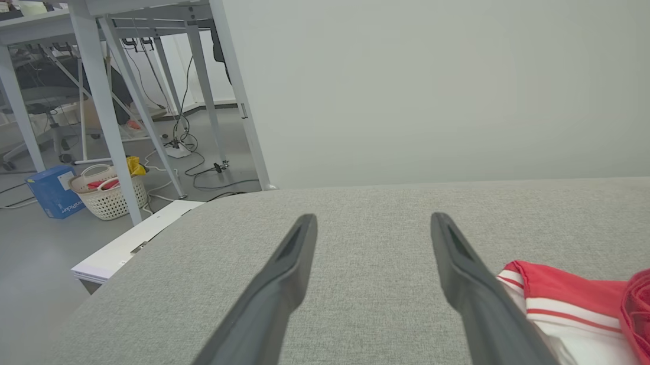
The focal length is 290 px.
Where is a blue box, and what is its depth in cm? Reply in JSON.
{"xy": [58, 199], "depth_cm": 122.3}
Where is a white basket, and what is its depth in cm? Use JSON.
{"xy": [103, 201], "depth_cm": 115.2}
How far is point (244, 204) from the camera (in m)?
0.454
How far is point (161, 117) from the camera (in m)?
2.375
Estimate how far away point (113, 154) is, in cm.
90.6
